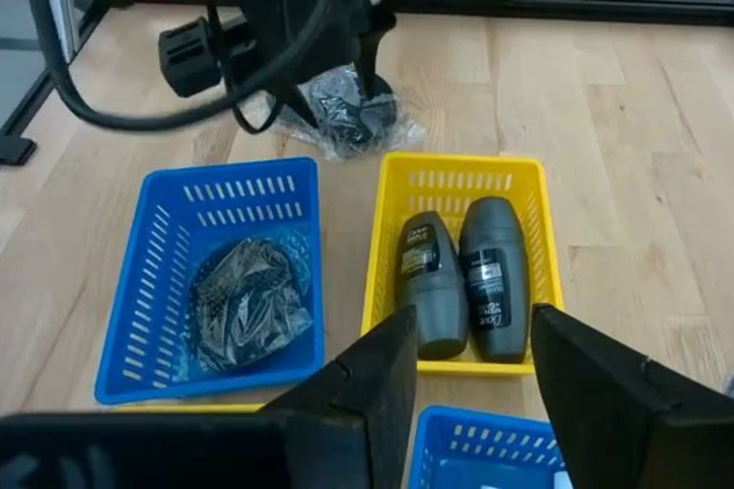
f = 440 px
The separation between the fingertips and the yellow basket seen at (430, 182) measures twenty-two centimetres.
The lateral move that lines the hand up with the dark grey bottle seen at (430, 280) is one centimetre left.
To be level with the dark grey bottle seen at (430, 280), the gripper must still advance fifteen centimetres.
